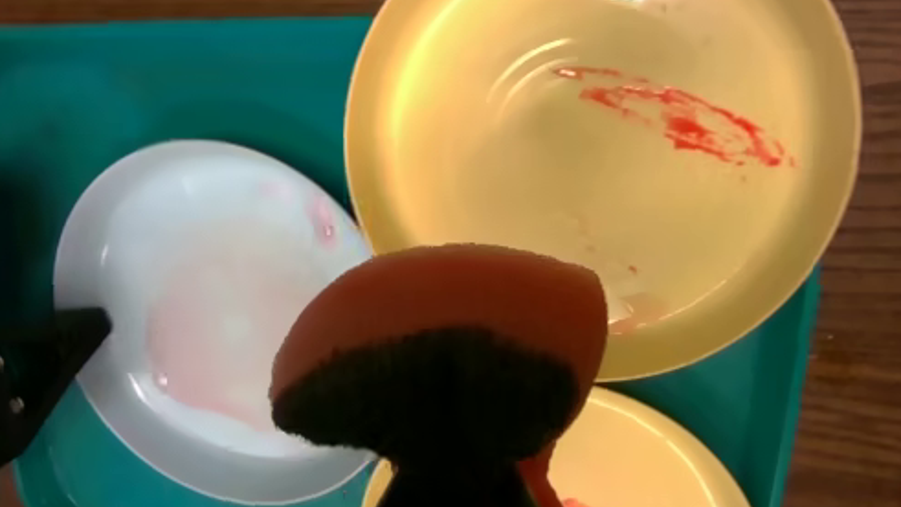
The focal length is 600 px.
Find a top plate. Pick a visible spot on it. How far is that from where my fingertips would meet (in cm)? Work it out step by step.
Where the fingertips would meet: at (453, 479), depth ≈ 9.5 cm
Top plate: at (604, 103), depth ≈ 23.1 cm
Ahead = object depth − fingertip depth = 23.1 − 9.5 = 13.6 cm
Right of the fingertips ≈ 5.8 cm
Down from the fingertips ≈ -9.5 cm
Total distance = √(ahead² + right² + down²) = √(13.6² + 5.8² + (-9.5)²) = 17.6 cm
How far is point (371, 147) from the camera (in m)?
0.242
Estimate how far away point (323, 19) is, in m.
0.249
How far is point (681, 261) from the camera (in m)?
0.244
